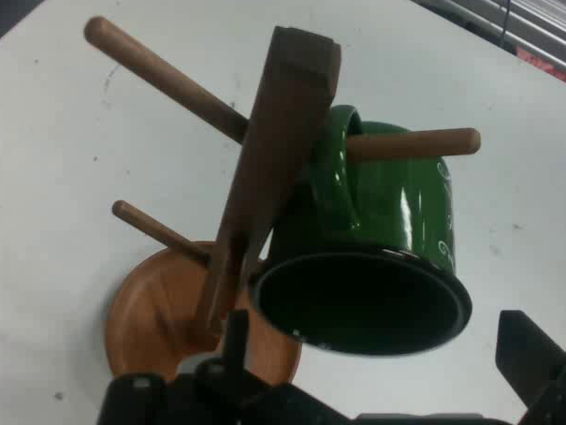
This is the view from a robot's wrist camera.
- Could you estimate how far point (64,363) is from the camera? In mm, please.
- Roughly 412 mm.
- How far off is point (210,132) from whoever took this picture? In mm, please.
- About 533 mm from the camera.
- Looking at this photo, what's the depth of point (312,266)? In mm, please.
- About 280 mm from the camera.
- what depth is point (79,102) at
In mm, please.
- Approximately 517 mm.
- what is distance of point (2,181) to the camera
In mm, please.
- Roughly 467 mm from the viewpoint.
